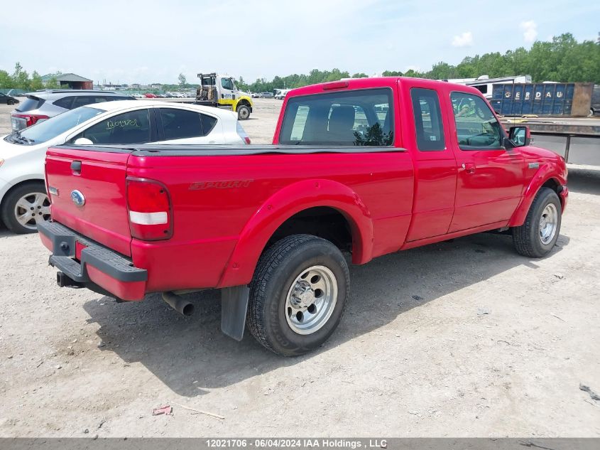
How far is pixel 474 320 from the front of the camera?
4.08m

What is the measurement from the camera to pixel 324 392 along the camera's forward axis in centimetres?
305

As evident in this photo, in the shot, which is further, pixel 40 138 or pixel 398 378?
pixel 40 138

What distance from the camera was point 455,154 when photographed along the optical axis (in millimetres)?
4387

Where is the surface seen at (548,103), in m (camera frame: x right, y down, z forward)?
(14.27, -6.97, 27.39)

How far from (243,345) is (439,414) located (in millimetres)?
1504

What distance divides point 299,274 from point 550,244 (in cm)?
410

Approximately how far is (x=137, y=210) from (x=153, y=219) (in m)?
0.10

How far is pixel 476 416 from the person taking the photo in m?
2.81

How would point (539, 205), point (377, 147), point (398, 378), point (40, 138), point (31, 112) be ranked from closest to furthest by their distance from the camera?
1. point (398, 378)
2. point (377, 147)
3. point (539, 205)
4. point (40, 138)
5. point (31, 112)

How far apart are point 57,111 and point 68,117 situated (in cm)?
299

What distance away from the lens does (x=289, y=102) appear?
5.05 metres

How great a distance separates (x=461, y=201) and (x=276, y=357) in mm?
2313

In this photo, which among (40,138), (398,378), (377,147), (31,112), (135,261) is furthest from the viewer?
(31,112)

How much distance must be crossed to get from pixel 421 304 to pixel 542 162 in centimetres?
248

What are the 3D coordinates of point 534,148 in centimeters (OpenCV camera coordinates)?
(275, -89, 560)

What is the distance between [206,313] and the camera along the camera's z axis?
416 centimetres

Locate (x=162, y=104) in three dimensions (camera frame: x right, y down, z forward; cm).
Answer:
(-202, -178, 704)

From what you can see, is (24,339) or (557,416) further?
(24,339)

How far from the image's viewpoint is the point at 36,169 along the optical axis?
6.21 metres

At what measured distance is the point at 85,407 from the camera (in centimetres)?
286

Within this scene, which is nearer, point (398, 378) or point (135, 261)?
point (135, 261)

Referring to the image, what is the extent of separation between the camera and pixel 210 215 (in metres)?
2.78
